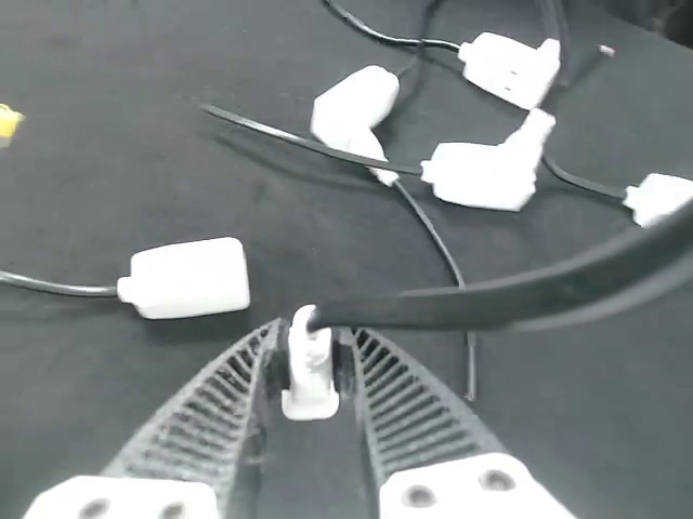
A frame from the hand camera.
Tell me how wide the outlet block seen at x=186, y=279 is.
To fit around the outlet block seen at x=186, y=279, the fingers should spread 1.3 inches.

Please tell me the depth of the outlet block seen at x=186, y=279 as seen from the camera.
The depth of the outlet block seen at x=186, y=279 is 8.4 inches.

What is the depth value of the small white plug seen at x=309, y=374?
The camera depth at the small white plug seen at x=309, y=374 is 4.8 inches.

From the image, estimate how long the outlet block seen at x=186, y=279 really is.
The span of the outlet block seen at x=186, y=279 along its longest direction is 2.2 inches.

